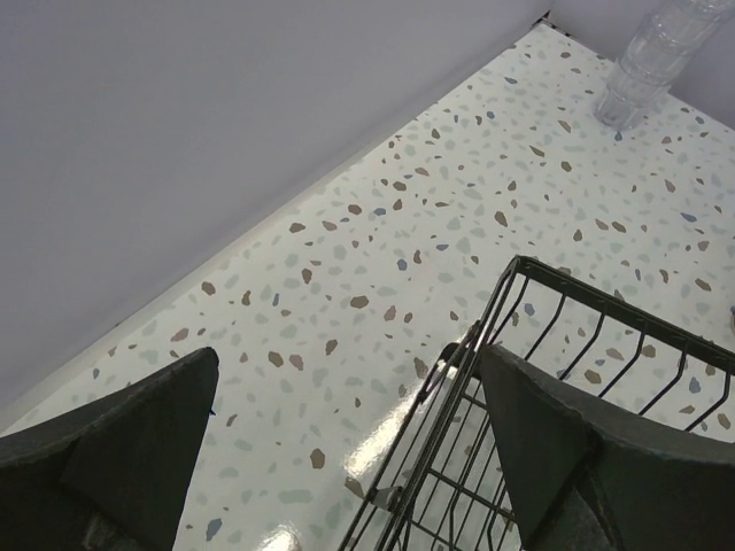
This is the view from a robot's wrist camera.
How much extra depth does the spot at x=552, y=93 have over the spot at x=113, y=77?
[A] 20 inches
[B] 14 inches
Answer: B
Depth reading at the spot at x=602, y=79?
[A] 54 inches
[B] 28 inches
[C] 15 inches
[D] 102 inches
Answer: B
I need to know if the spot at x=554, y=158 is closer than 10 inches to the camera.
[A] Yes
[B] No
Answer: B
